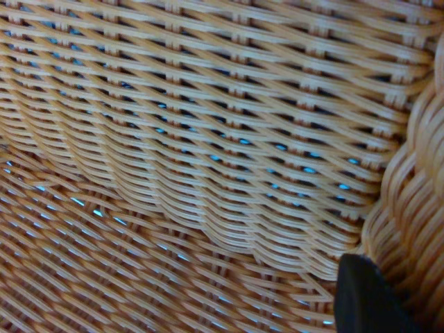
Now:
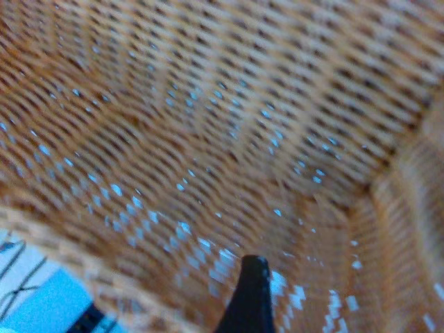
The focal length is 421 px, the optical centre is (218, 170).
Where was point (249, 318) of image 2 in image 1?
on the gripper
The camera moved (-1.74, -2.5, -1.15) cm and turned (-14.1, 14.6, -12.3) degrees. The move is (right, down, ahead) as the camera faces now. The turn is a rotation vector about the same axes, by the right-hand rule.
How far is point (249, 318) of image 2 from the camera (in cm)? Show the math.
Same point in image 1: it moves with the camera, so can't triangulate
Estimated depth ≈ 9.1 cm
